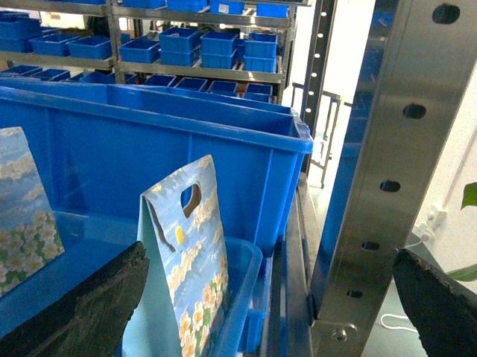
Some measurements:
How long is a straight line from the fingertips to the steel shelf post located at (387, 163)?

5.0 inches

